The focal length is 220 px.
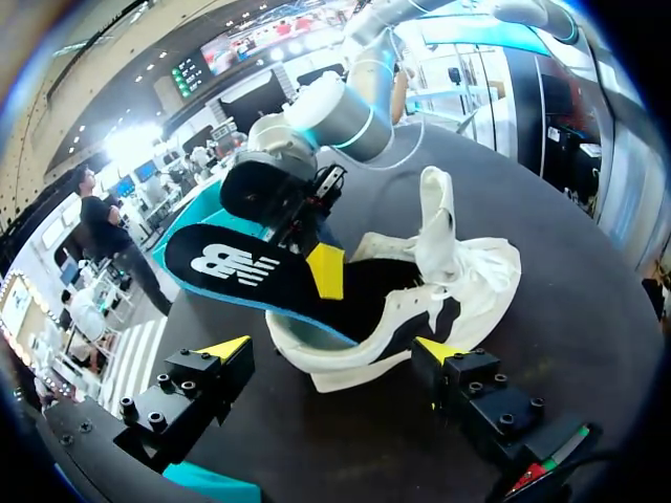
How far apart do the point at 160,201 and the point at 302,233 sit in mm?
6271

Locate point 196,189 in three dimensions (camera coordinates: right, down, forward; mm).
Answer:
(-1614, -799, 2171)

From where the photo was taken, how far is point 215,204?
0.71 meters

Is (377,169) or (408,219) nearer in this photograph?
(408,219)

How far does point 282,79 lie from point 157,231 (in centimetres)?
508.4

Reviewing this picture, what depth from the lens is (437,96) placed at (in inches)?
58.15

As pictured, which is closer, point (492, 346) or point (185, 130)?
point (492, 346)

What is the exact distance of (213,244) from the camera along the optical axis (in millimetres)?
121

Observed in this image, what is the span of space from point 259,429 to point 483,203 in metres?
0.50

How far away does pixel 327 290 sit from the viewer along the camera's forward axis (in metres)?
0.16

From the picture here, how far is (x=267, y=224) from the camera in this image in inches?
8.80

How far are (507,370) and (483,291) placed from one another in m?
0.10

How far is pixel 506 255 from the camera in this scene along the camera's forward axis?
18.7 cm

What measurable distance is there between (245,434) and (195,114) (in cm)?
726.4

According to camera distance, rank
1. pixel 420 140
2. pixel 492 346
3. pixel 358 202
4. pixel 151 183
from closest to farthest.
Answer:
1. pixel 492 346
2. pixel 358 202
3. pixel 420 140
4. pixel 151 183

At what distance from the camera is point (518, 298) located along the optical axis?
20.2cm

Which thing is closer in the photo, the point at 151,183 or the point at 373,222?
the point at 373,222

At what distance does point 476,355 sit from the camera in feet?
0.23

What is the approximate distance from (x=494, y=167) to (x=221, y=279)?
0.59m

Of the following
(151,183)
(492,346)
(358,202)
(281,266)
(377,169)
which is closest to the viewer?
(281,266)

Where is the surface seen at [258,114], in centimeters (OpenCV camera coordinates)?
(-194.1, -368.0, 464.9)

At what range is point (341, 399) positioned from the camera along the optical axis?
20.7 centimetres

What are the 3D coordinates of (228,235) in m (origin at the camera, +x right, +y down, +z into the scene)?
(-0.068, -0.014, 0.132)
